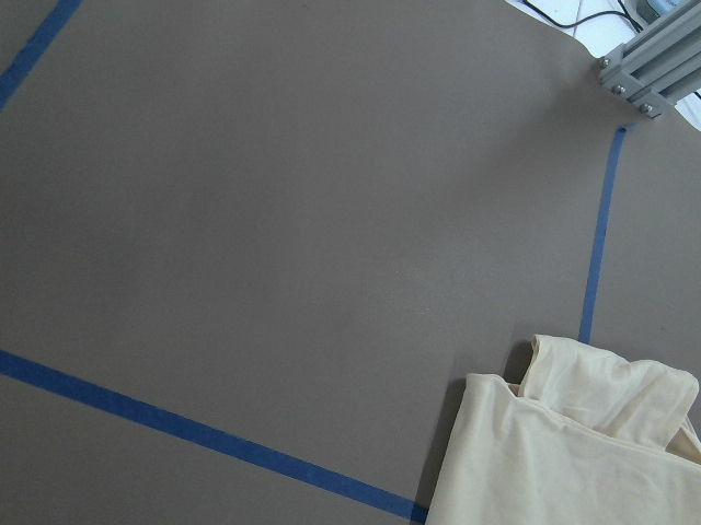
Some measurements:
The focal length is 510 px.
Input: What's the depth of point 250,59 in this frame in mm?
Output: 326 millimetres
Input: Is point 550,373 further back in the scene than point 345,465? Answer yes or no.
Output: Yes
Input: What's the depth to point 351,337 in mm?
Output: 303 millimetres
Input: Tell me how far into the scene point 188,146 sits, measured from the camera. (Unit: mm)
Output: 297 millimetres
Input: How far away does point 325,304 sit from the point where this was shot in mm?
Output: 302 millimetres
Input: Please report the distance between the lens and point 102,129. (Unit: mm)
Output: 281 millimetres
